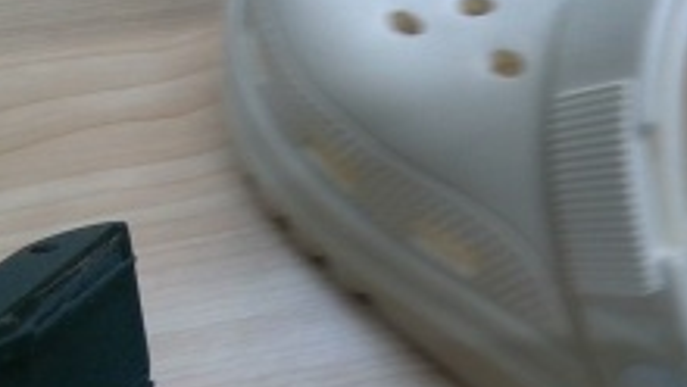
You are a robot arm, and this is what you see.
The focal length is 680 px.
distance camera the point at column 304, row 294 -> That's 18.8 cm.
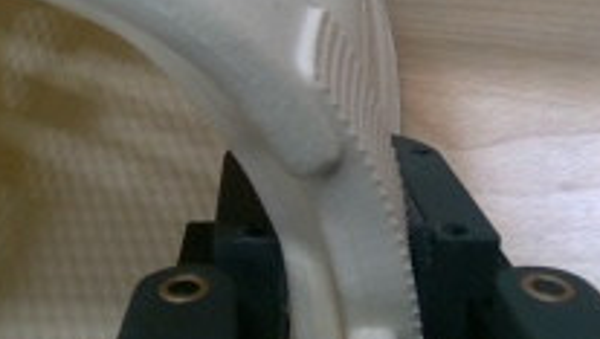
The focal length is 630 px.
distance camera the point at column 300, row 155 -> That's 6.7 cm.
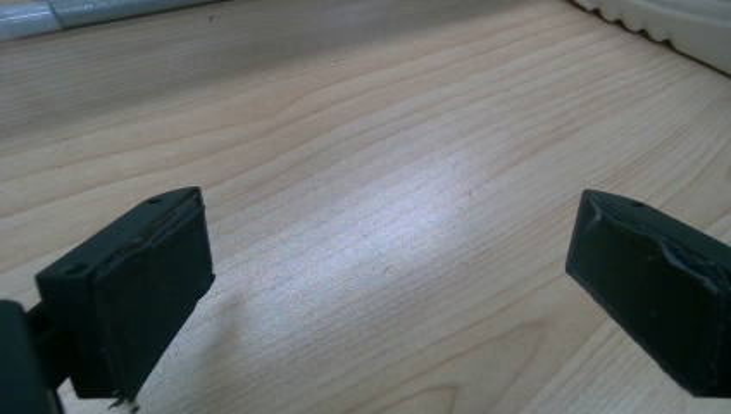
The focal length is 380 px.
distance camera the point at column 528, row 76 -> That's 19.9 cm.
